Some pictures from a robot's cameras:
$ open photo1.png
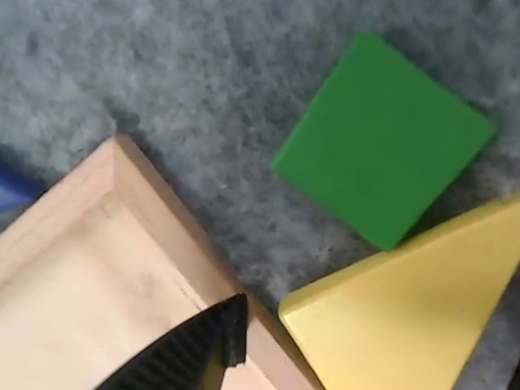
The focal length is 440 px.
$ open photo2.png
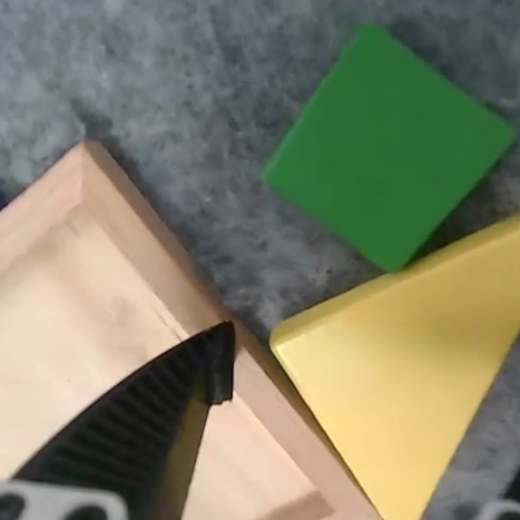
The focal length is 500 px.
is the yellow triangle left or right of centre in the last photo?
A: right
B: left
A
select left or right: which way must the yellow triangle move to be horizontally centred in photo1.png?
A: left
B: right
A
